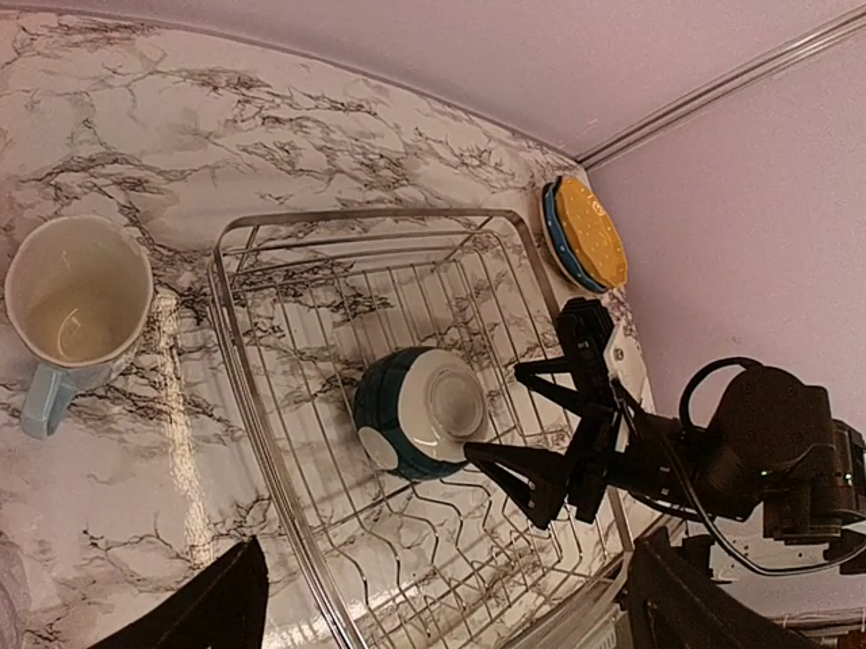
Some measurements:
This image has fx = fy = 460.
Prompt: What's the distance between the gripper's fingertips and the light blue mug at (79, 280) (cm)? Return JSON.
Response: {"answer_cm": 27.5}

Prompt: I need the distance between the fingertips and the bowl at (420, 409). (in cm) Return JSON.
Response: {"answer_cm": 23.8}

